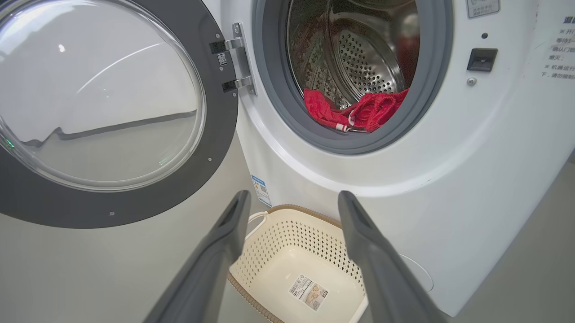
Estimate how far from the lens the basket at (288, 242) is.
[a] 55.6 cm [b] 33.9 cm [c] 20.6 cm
a

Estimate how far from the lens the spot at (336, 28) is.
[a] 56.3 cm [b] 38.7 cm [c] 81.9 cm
a

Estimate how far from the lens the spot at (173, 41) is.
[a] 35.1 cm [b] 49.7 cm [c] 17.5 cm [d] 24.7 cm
a

